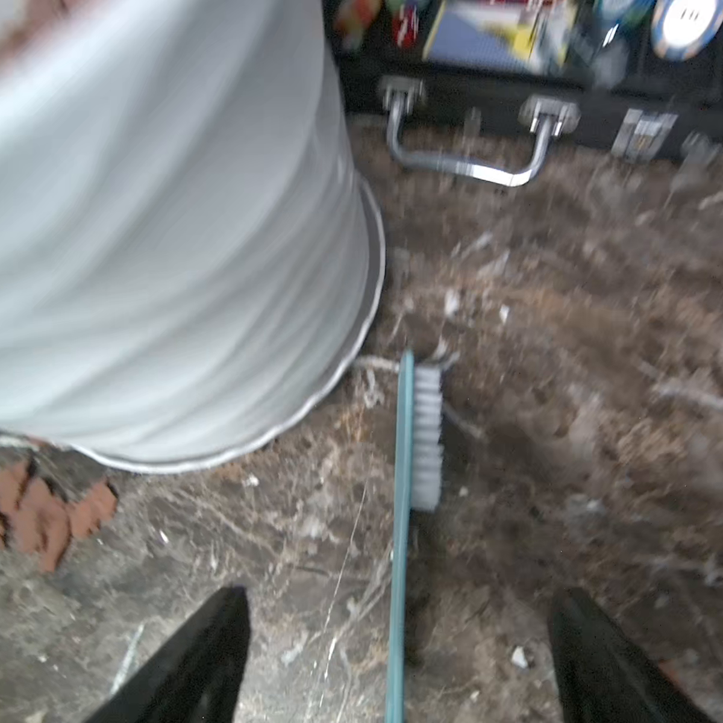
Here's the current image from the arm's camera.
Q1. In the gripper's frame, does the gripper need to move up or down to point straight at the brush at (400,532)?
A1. down

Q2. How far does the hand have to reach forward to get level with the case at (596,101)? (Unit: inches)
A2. 8 in

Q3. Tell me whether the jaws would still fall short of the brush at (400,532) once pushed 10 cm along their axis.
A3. no

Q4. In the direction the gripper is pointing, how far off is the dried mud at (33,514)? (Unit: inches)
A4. 4 in

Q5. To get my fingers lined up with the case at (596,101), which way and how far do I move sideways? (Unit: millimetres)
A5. 115 mm right

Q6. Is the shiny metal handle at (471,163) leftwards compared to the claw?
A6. no

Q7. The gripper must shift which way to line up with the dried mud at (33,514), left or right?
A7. left

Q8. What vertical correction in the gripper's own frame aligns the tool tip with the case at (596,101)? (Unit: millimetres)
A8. 114 mm up

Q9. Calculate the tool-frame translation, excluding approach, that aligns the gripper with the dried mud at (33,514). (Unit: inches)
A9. 8 in left / 3 in down

